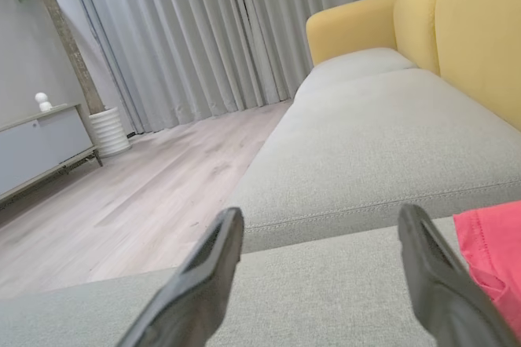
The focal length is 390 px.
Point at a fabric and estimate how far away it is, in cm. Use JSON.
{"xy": [383, 141], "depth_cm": 68.9}
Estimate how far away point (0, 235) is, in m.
1.936
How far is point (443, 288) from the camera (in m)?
0.081
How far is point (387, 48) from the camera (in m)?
2.374
